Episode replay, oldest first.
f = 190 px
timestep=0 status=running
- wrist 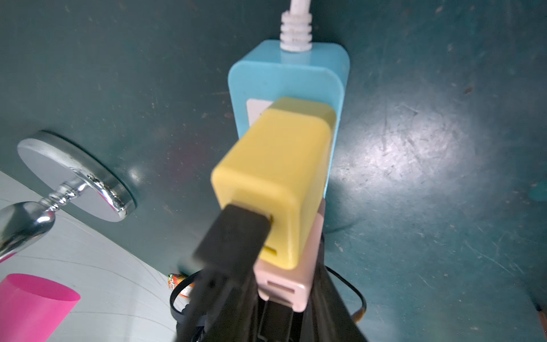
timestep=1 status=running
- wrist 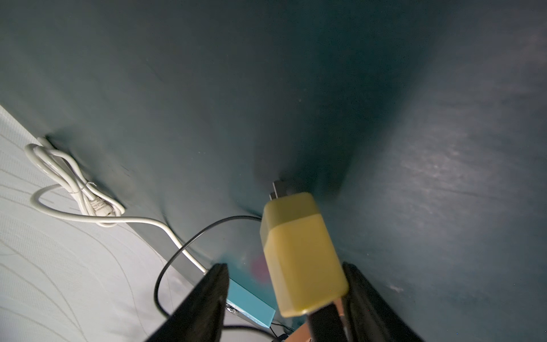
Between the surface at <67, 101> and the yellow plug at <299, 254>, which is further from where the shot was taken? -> the surface at <67, 101>
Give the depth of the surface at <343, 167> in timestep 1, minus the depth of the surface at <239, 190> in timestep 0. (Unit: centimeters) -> 3.3 cm
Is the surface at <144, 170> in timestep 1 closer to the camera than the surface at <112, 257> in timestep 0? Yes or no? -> yes
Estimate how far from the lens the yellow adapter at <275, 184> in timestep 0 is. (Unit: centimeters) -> approx. 5.6 cm
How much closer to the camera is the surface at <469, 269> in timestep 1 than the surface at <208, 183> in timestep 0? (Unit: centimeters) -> 9.6 cm
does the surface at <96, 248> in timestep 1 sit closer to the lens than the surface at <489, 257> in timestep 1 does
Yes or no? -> no
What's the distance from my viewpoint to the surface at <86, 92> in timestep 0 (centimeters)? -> approx. 17.1 cm
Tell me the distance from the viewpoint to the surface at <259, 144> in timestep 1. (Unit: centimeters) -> approx. 10.8 cm
